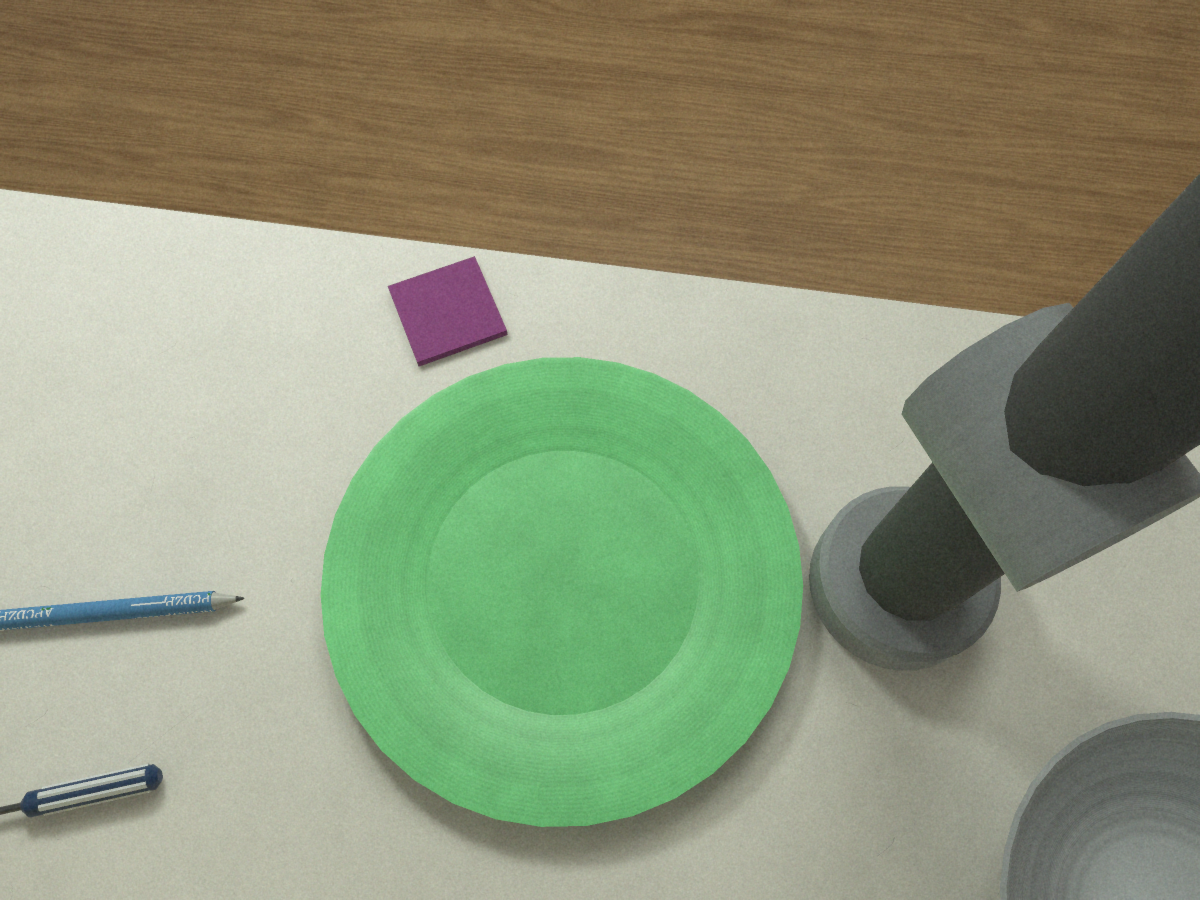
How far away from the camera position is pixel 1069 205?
144.6cm

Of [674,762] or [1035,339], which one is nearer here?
[1035,339]

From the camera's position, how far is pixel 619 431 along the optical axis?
571 millimetres

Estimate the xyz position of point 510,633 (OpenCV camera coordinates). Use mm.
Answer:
(-49, 100, 530)

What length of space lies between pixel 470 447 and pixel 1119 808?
0.394 meters

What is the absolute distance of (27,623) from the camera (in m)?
0.525

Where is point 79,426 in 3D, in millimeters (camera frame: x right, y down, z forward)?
(-311, -14, 580)

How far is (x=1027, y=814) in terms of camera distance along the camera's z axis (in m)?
0.467

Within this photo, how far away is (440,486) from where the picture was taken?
55.8 cm

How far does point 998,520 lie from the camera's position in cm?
34.4

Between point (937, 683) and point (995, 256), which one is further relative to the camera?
point (995, 256)

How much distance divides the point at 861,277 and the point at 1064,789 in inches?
39.90

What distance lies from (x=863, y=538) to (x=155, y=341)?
440 millimetres

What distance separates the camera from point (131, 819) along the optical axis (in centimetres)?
49.6

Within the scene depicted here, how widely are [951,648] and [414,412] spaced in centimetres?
32.1

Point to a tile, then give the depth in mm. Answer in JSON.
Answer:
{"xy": [447, 311], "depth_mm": 605}

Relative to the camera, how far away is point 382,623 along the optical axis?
0.524m
